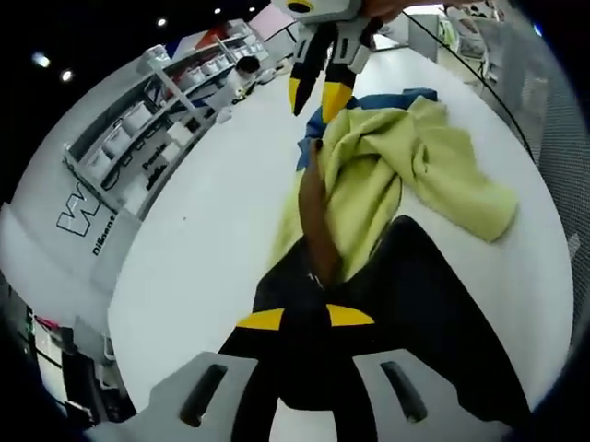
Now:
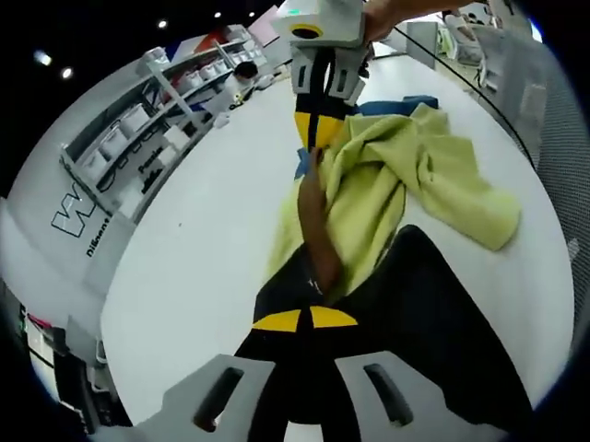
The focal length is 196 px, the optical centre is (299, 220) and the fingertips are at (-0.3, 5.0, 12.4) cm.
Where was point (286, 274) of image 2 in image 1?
[285, 267]
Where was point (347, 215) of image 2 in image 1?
[344, 206]
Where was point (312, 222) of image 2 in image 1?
[311, 212]
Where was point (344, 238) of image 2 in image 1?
[341, 228]
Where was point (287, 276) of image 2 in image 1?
[286, 269]
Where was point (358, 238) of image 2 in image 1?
[355, 229]
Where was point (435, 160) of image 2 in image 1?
[431, 152]
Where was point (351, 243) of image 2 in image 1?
[348, 234]
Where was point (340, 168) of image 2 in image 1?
[338, 160]
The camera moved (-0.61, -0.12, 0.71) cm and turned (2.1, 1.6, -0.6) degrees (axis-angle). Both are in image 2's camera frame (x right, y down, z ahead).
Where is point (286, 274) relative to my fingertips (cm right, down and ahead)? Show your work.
Match in image 1: (285, 267)
Lens distortion: small
Corrected for the turn = (285, 267) rotated by (-2.1, -1.6, 0.6) degrees = (279, 275)
Shift in x = 279 − 286 = -7 px, too small to triangulate
Depth ≈ 14.3 cm
Right of the camera ≈ -1.0 cm
Down from the camera ≈ 4.1 cm
Offset = (right, down, depth) − fingertips = (-1.0, 4.1, 14.3) − (-0.3, 5.0, 12.4) = (-0.7, -0.9, 1.9) cm
If I closed now, would that point be between the fingertips? no
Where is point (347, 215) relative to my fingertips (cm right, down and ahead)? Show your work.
Match in image 1: (344, 206)
Lens distortion: small
Corrected for the turn = (344, 206) rotated by (-2.1, -1.6, 0.6) degrees = (338, 214)
Shift in x = 338 − 347 = -9 px, too small to triangulate
Depth ≈ 16.9 cm
Right of the camera = (x − centre x) × depth / focal length = (347 − 299) × 16.9 / 196 = 4.1 cm
Down from the camera = (y − centre y) × depth / focal length = (215 − 220) × 16.9 / 196 = -0.4 cm
Offset = (right, down, depth) − fingertips = (4.1, -0.4, 16.9) − (-0.3, 5.0, 12.4) = (4.4, -5.4, 4.5) cm
If I closed now, would that point be between the fingertips? no
